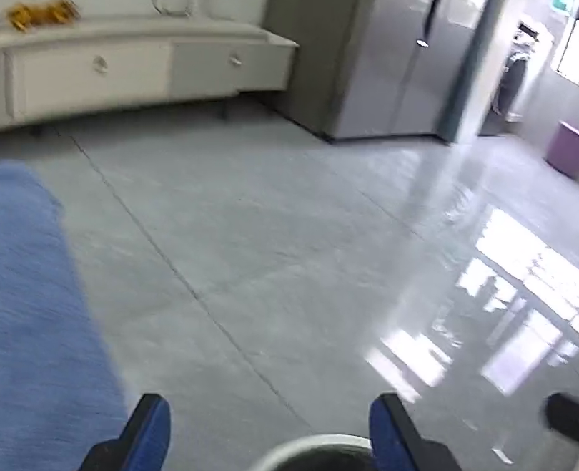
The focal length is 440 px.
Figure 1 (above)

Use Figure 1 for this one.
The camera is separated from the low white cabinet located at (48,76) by 1.24 m.
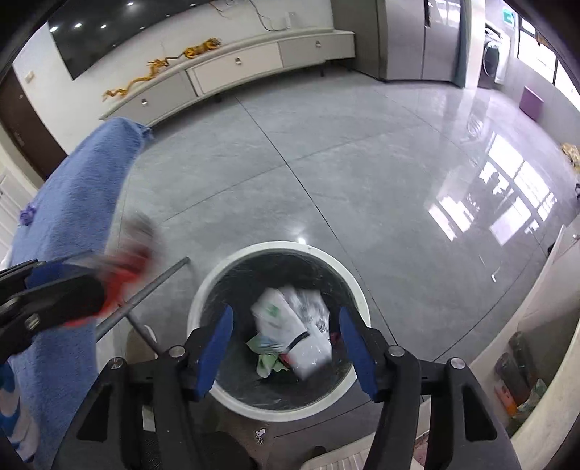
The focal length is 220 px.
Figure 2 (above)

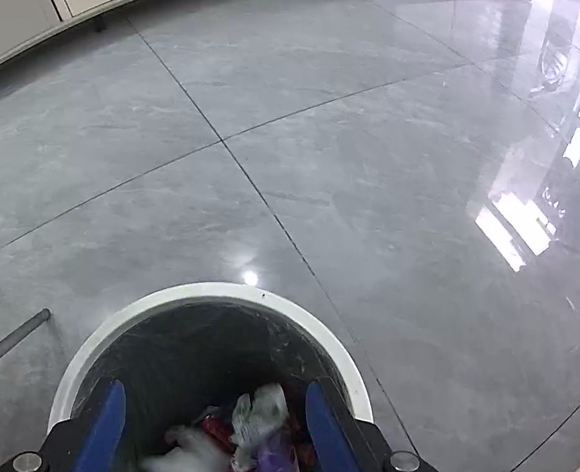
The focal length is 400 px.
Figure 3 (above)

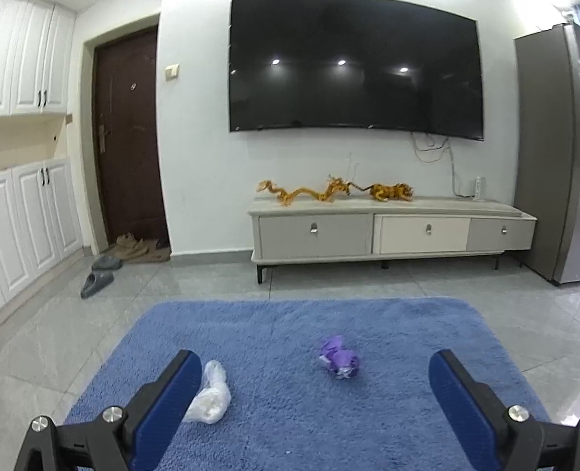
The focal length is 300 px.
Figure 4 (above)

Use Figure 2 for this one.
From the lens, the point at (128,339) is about 0.56 m away.
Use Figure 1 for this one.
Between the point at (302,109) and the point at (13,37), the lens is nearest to the point at (13,37).
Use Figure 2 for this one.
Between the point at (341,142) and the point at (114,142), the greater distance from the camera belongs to the point at (341,142).
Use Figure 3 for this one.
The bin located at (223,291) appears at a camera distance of 0.32 m.
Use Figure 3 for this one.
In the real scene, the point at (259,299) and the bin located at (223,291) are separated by 0.03 m, point to point.
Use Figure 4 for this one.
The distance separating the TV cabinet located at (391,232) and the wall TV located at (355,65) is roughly 0.98 m.
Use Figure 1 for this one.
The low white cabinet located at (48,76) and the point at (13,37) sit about 0.19 m from each other.
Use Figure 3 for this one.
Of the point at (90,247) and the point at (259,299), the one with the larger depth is the point at (90,247).
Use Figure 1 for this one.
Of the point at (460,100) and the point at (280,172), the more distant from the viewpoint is the point at (460,100).
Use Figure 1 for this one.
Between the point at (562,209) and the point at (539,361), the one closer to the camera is the point at (539,361).
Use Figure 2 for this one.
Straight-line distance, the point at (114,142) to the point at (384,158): 0.85 m.
